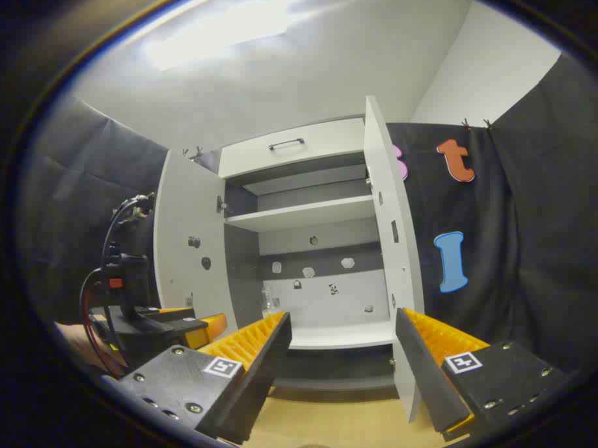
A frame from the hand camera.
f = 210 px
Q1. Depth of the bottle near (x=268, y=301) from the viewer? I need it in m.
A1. 0.829 m, roughly.

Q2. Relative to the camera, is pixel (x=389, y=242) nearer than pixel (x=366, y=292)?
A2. yes

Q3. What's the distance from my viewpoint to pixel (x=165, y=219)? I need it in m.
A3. 0.406 m from the camera.

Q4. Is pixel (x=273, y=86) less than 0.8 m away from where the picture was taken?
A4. no

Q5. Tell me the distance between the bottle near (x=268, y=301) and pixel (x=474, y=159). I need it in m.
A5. It comes to 1.311 m.

